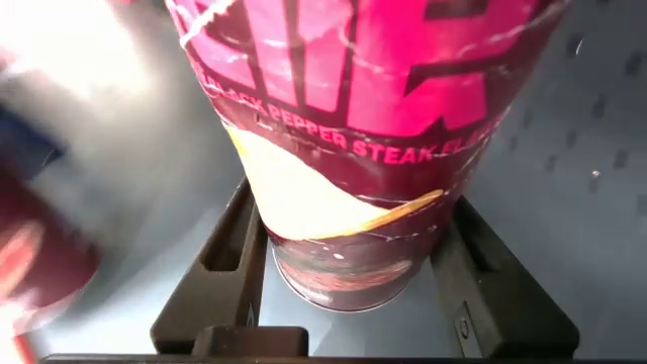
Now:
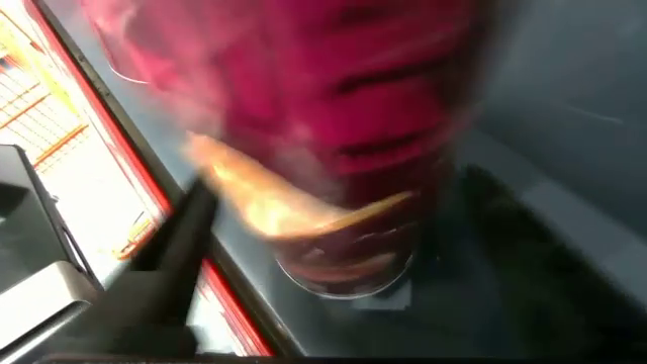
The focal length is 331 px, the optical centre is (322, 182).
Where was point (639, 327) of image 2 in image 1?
on the gripper
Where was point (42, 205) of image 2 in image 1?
out of view
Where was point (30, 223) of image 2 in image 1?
out of view
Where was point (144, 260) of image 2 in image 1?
on the gripper
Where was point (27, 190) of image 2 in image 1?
out of view
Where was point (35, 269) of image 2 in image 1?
out of view
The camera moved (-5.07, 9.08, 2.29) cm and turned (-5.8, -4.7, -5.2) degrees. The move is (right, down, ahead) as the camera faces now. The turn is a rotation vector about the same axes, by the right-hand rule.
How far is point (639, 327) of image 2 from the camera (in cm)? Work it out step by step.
Same point in image 1: it moves with the camera, so can't triangulate
Depth: about 6.2 cm
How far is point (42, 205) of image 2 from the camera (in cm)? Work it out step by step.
Same point in image 1: out of view, so can't triangulate
Depth: about 36.5 cm
